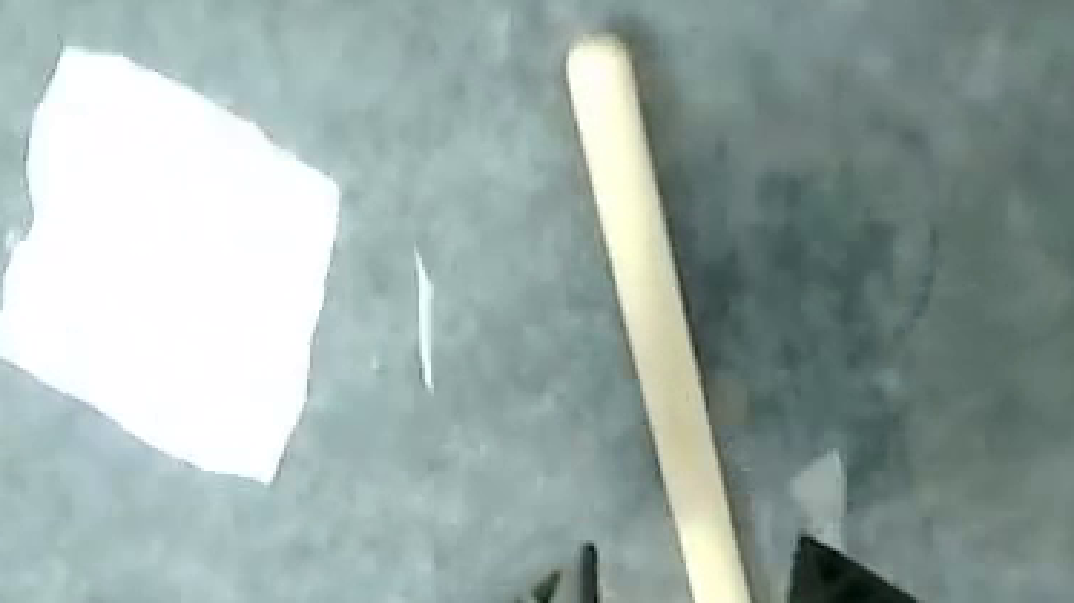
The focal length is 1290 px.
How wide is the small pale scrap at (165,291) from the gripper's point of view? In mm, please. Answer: About 28 mm across.
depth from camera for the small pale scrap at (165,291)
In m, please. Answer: Close to 0.127 m.
